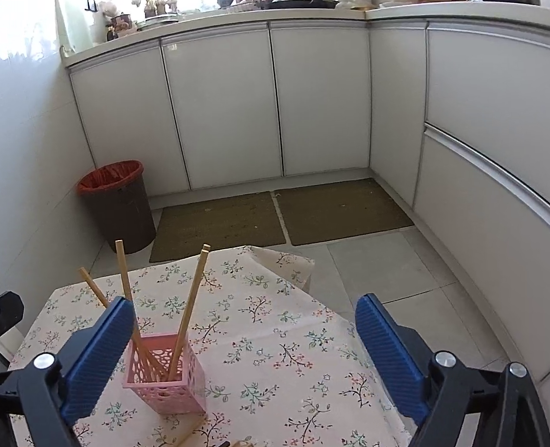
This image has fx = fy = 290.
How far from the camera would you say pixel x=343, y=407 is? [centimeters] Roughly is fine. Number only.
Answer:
32
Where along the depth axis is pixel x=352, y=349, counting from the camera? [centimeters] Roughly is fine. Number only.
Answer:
40
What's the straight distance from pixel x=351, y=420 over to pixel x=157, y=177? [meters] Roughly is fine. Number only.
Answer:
1.14
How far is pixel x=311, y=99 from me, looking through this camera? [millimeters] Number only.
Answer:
1076
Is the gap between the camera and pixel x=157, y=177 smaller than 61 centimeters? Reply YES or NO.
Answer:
NO
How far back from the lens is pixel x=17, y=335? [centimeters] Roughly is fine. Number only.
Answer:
39
